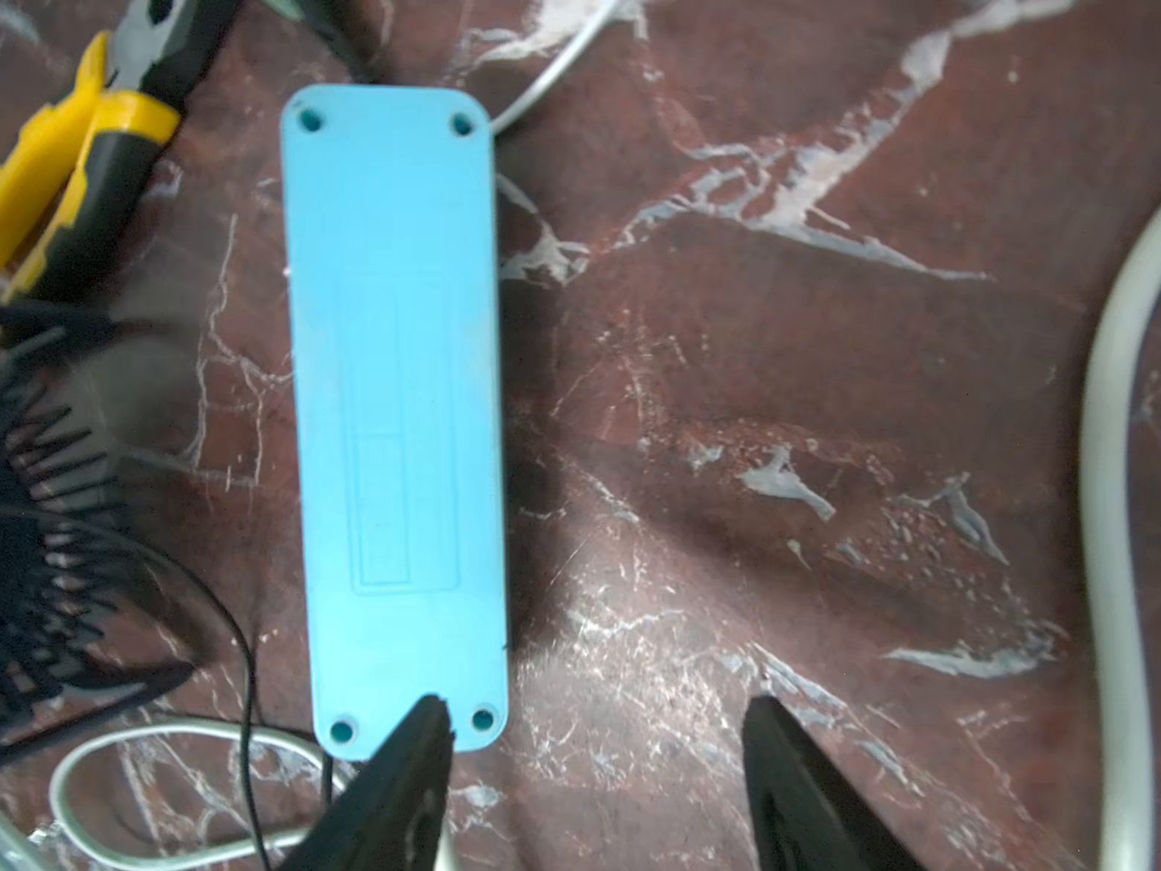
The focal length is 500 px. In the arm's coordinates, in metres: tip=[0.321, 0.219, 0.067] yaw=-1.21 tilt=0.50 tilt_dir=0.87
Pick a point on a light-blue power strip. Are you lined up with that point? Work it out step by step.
Light-blue power strip: at (386, 152)
Where the gripper would land: (646, 610)
Error right in the image ≈ -0.062 m
Error up in the image ≈ 0.116 m
Image right, in the arm's axes = (cos(yaw), sin(yaw)) = (cos(-1.21), sin(-1.21)) = (0.353, -0.936)
Image up, in the arm's axes = (-sin(yaw), cos(yaw)) = (0.936, 0.353)
Move = error right * image right + error up * image up = -0.062 * (0.353, -0.936) + 0.116 * (0.936, 0.353) = (0.087, 0.099) m
Goal = tip + move = (0.321, 0.219) + (0.087, 0.099) = (0.408, 0.318) m
Length of the move = sqrt(0.087^2 + 0.099^2) = 0.132 m
Lined up (within 0.02 m)? 0.132 >= 0.02, so no
